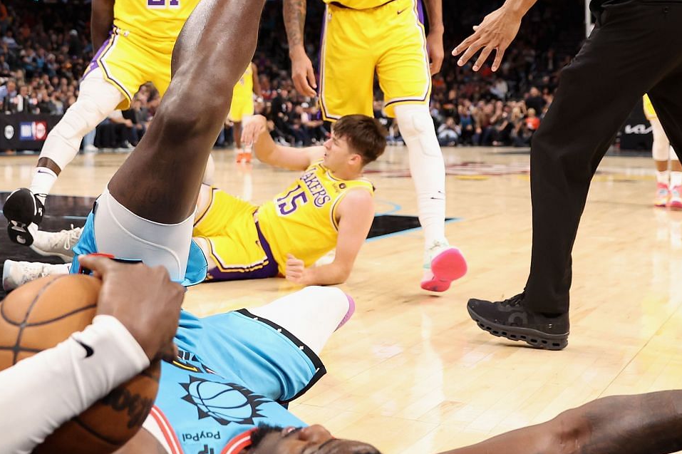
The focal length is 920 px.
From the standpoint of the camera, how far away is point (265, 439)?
62.6 inches

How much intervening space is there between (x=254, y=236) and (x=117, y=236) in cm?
252

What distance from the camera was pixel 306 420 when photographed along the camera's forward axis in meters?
2.42

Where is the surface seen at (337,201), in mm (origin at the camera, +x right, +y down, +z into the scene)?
(-20, -122, 4270)

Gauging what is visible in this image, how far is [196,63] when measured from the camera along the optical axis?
75.7 inches

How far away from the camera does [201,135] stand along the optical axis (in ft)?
5.95

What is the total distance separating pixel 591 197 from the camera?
9333 millimetres

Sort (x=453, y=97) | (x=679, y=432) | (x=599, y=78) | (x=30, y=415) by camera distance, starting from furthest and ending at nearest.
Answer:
(x=453, y=97), (x=599, y=78), (x=679, y=432), (x=30, y=415)

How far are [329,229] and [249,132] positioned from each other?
2.21 ft

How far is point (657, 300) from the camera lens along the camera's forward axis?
418cm

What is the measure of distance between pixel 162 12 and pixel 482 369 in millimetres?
3186

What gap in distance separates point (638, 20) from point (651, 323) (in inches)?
50.9

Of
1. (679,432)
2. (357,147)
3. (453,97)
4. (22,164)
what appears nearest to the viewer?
(679,432)

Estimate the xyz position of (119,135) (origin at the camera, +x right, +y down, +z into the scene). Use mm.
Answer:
(-4501, -1866, 18295)

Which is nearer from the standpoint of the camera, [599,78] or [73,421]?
[73,421]

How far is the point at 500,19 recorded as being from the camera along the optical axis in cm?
282

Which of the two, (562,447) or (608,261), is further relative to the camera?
(608,261)

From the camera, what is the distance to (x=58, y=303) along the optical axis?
53.6 inches

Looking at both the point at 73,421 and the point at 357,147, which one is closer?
the point at 73,421

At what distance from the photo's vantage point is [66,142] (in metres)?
4.84

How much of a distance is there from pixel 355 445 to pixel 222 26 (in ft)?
3.31

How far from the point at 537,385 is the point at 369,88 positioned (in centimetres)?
208

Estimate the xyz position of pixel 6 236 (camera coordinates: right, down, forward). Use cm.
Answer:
(-209, 6, 563)
